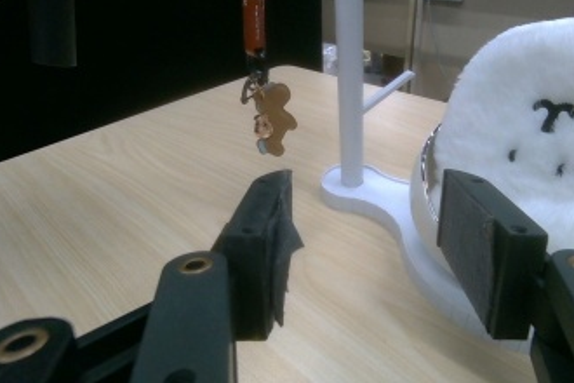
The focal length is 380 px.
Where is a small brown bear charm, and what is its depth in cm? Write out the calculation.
Pixel: (273, 119)
Edge pixels: (273, 84), (277, 155)
Size in the image = sqrt((277 - 273)^2 + (155 - 84)^2) = 71 px
Real size ≈ 5.4 cm
Distance = focal length * real size / size in the image = 380 * 5.4 / 71 = 28.9 cm
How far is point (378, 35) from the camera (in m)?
1.676
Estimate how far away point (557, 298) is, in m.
0.063
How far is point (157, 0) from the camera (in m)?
1.051
